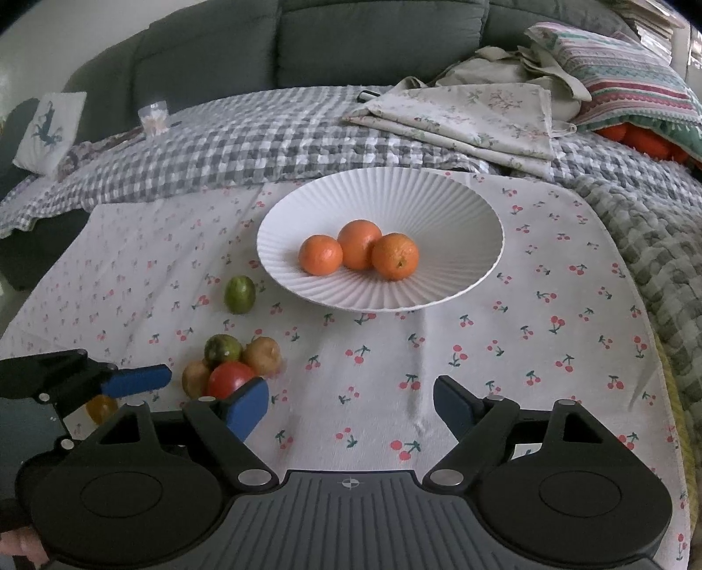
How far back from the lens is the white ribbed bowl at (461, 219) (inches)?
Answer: 11.5
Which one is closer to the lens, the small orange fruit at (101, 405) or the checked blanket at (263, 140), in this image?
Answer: small orange fruit
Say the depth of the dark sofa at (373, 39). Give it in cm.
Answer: 65.3
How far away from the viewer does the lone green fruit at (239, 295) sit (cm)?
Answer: 25.8
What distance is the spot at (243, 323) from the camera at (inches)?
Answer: 10.5
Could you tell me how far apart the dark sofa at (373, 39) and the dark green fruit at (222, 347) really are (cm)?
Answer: 85.7
